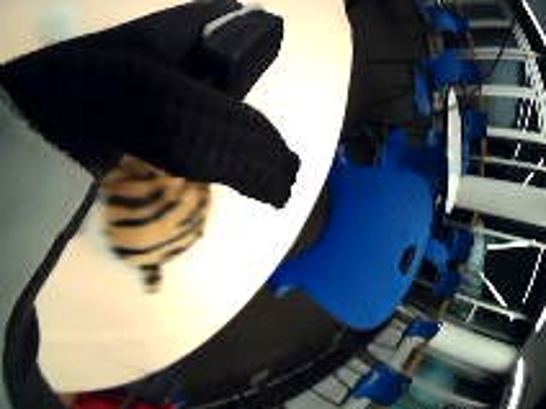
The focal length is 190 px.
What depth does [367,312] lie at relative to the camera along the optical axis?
478mm

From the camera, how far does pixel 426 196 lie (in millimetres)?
498

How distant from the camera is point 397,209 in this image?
494 mm

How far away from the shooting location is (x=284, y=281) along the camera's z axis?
24.63 inches
